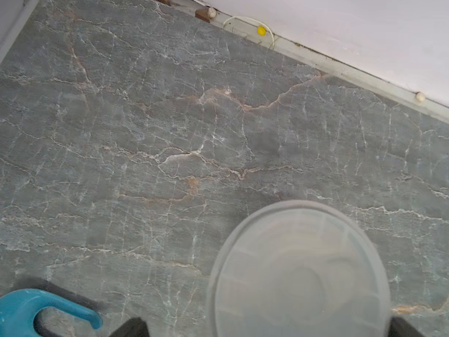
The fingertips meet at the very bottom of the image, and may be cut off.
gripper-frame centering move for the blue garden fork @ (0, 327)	Left: 8.2 inches and down: 3.6 inches.
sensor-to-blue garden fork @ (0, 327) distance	7.7 inches.
